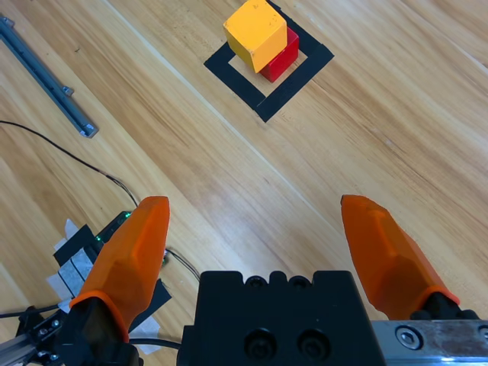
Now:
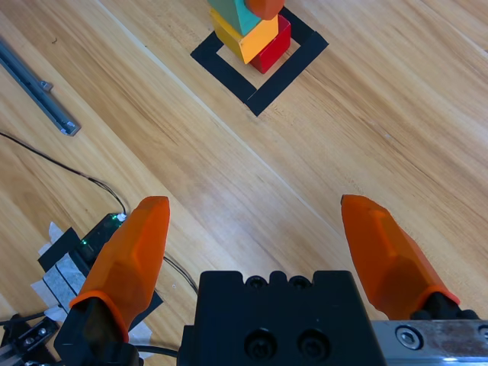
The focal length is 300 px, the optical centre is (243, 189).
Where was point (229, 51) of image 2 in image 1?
[241, 61]
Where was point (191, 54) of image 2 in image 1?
[205, 63]
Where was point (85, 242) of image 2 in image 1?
[98, 239]
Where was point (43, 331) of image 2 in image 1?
[56, 323]
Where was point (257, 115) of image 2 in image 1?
[265, 121]
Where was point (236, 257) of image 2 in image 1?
[243, 256]
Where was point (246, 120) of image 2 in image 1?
[255, 125]
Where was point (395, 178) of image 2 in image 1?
[396, 182]
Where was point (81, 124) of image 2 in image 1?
[99, 127]
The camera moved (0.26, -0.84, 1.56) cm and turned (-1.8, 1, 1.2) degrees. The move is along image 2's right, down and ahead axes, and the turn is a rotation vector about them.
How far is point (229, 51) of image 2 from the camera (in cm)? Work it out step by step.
Match in image 1: (241, 61)
Lens distortion: small
Corrected for the turn = (241, 61) rotated by (1.8, -1, -1.2) degrees = (233, 50)
Parallax in x = 233 - 229 = 4 px, too small to triangulate
Depth ≈ 31.4 cm
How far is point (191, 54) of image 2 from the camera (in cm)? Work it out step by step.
Match in image 1: (205, 63)
Lens distortion: small
Corrected for the turn = (205, 63) rotated by (1.8, -1, -1.2) degrees = (196, 52)
Parallax in x = 196 - 191 = 5 px, too small to triangulate
Depth ≈ 32.0 cm
